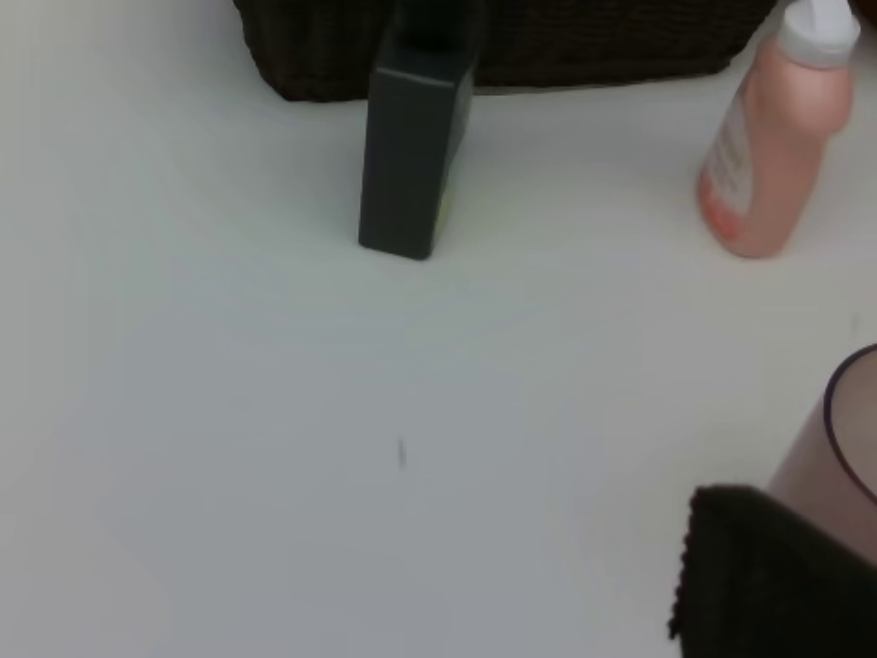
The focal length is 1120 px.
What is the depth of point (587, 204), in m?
0.51
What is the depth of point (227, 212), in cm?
50.3
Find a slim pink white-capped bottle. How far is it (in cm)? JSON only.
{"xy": [793, 102], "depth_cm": 42.5}
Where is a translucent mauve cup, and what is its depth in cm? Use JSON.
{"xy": [826, 480], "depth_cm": 32.9}
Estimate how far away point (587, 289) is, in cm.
47.7
